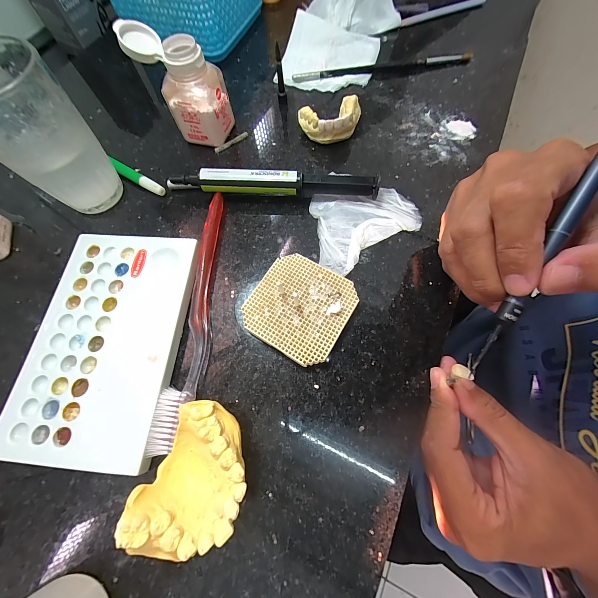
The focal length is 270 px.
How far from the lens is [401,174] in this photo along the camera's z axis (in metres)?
0.232

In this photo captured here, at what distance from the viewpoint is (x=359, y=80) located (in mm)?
276

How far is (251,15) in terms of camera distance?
12.39 inches

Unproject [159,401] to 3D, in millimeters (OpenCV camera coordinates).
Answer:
(-84, 61, 161)

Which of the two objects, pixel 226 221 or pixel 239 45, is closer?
pixel 226 221

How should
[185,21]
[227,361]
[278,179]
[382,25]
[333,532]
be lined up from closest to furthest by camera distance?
[333,532] → [227,361] → [278,179] → [185,21] → [382,25]

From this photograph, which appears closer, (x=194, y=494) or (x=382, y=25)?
(x=194, y=494)

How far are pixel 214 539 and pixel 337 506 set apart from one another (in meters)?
0.065

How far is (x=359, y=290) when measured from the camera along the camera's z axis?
194mm

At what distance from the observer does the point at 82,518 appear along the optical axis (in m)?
0.149

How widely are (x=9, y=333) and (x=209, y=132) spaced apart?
21.8 cm

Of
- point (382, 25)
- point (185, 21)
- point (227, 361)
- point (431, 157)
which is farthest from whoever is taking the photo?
point (382, 25)

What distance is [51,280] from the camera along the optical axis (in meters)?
0.207

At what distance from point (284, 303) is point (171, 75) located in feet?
0.652

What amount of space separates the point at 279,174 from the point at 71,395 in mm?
204

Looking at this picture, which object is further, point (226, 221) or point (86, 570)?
point (226, 221)

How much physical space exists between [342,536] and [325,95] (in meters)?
0.356

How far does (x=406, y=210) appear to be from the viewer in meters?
0.216

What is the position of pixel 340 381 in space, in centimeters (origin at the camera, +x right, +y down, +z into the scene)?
(2.7, 5.3, 17.1)

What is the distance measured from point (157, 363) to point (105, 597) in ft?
0.371

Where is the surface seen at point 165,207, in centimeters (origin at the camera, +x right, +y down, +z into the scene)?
(-11.4, -7.8, 22.9)

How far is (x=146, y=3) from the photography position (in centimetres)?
26.9

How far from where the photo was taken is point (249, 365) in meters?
0.178
